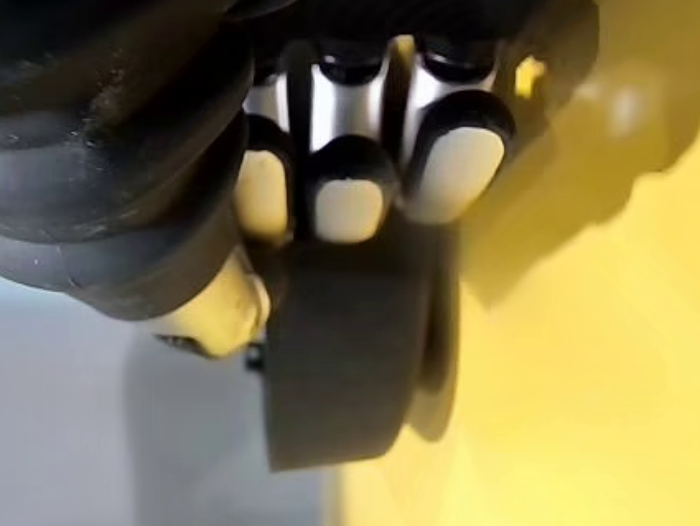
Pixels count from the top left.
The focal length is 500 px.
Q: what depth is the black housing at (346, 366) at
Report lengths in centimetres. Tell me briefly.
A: About 16.2 cm from the camera.
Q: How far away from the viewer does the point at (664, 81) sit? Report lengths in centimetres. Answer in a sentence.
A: It's roughly 12.3 cm from the lens.
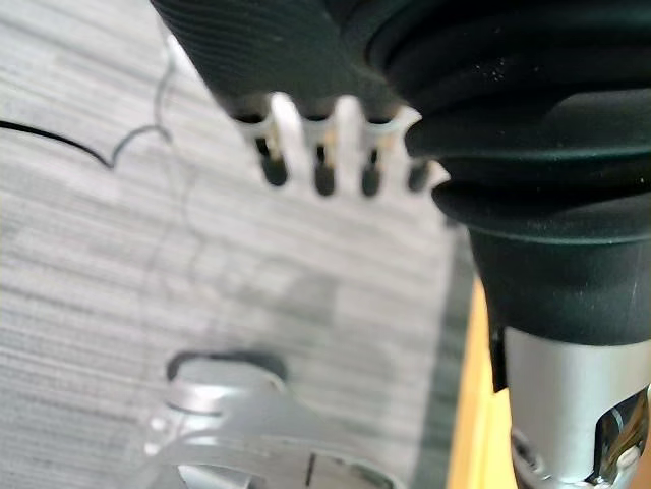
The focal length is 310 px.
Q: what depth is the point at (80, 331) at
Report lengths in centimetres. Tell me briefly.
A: About 49.9 cm from the camera.
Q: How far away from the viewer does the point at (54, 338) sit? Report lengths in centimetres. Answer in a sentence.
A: It's roughly 48.6 cm from the lens.
